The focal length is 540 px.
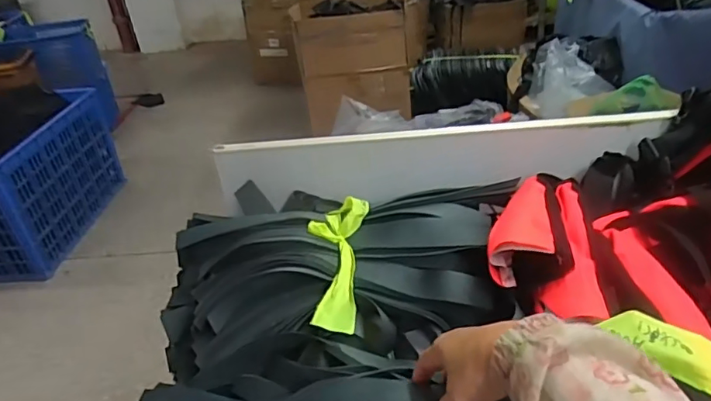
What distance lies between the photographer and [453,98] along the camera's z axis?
2618mm

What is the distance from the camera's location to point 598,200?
0.729 metres

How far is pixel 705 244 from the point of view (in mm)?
551

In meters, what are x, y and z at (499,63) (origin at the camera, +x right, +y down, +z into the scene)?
(0.705, -0.664, 2.611)

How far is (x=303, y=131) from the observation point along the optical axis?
2.594 meters

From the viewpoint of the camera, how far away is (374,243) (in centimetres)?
67.2

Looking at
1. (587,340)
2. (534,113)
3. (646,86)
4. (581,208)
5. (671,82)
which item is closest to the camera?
(587,340)

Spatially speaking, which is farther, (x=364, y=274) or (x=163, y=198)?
(x=163, y=198)

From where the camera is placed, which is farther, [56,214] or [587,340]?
[56,214]

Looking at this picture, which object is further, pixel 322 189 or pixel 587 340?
pixel 322 189

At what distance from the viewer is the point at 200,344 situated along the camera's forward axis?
24.48 inches

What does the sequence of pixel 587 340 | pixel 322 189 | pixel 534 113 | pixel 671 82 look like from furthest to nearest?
pixel 534 113
pixel 671 82
pixel 322 189
pixel 587 340

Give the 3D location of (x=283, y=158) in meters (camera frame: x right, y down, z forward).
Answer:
(-0.106, -0.061, 0.801)

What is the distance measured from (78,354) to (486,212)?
1.541 m

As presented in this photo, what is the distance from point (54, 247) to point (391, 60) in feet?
5.065

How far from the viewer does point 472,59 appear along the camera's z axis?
2.645m

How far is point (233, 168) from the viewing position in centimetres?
78.7

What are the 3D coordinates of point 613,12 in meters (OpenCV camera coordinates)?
(1.066, -0.773, 2.195)

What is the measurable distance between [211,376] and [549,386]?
1.349ft

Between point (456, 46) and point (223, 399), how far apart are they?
2.566 metres

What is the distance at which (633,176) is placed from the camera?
29.87 inches

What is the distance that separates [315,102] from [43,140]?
1066 mm

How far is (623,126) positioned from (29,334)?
185.1 centimetres
